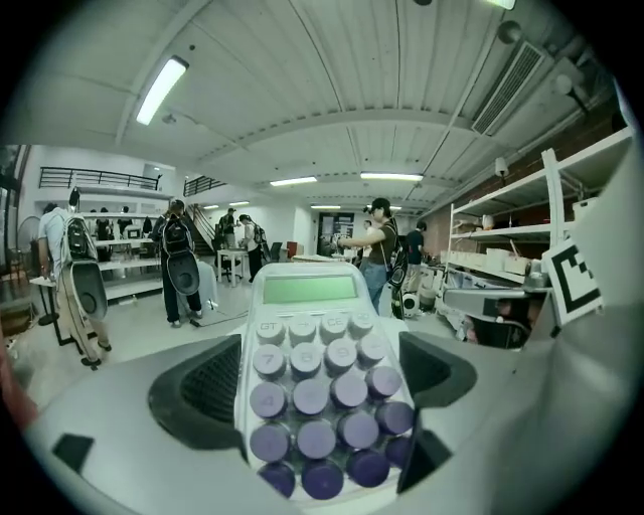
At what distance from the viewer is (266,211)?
5209 mm

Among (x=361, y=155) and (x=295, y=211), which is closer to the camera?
(x=361, y=155)

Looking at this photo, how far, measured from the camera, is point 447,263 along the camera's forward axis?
7.353ft

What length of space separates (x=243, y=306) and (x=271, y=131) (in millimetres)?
2918

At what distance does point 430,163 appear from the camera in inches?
93.25

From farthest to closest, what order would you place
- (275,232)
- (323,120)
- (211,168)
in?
(275,232) → (211,168) → (323,120)

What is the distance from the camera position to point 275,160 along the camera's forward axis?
3088 millimetres

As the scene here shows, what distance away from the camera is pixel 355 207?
4.786 m

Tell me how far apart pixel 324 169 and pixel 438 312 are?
159.72 inches

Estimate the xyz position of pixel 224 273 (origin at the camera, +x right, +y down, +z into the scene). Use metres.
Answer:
(-2.540, 0.364, 3.692)

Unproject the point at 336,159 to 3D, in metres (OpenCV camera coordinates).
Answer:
(0.370, -2.186, 2.948)

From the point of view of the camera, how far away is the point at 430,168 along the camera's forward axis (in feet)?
8.482

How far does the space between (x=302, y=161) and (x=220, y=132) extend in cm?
182.2

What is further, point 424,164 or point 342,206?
point 342,206

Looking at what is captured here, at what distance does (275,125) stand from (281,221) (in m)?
3.388

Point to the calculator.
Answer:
(316, 372)

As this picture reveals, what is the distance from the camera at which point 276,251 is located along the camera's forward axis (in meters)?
5.074

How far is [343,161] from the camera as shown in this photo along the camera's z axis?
118.40 inches
